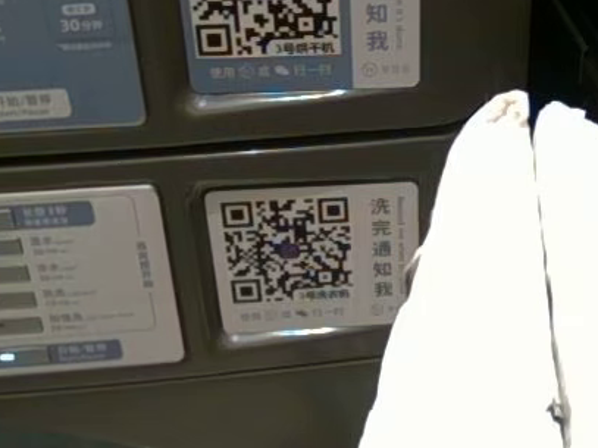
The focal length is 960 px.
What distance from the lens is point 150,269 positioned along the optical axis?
18.78 inches

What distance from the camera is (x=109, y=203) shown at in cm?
45.7

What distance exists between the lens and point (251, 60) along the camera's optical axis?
42.4cm

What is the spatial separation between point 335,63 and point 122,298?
15.9cm

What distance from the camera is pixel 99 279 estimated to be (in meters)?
0.480

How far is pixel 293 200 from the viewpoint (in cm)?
46.3

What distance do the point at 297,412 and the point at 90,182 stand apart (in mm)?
174

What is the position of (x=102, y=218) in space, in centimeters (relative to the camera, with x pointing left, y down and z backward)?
(8.8, -0.3, -46.1)

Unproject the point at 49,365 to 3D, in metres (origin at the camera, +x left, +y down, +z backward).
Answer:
(0.122, 0.070, -0.509)

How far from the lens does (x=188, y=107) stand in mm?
433

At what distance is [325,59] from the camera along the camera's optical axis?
0.424 meters

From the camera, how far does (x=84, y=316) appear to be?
0.492 m

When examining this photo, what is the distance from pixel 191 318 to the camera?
1.627ft

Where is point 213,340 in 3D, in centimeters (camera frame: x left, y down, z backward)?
(4.1, 5.8, -50.5)

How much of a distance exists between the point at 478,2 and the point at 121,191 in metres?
0.182

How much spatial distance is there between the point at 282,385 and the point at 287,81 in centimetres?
17.7

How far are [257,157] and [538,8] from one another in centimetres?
16.6
